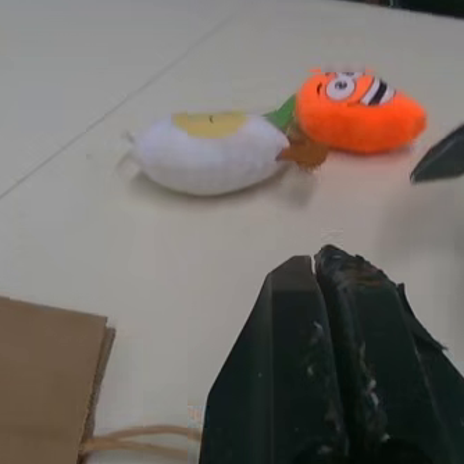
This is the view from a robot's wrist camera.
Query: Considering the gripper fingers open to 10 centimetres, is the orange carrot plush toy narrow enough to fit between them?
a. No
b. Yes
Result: b
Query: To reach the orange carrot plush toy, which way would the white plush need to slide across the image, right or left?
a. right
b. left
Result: a
